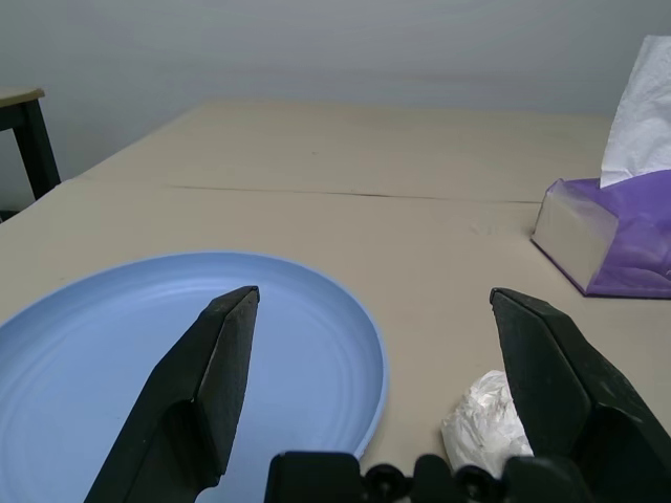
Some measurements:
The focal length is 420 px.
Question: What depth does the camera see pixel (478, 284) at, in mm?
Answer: 301mm

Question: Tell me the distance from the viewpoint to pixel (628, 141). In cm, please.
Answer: 29.5cm

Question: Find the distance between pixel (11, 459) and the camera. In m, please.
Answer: 0.156m

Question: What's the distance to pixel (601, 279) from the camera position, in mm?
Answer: 284mm

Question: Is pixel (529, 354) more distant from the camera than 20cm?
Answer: no

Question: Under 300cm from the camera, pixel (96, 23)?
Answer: yes

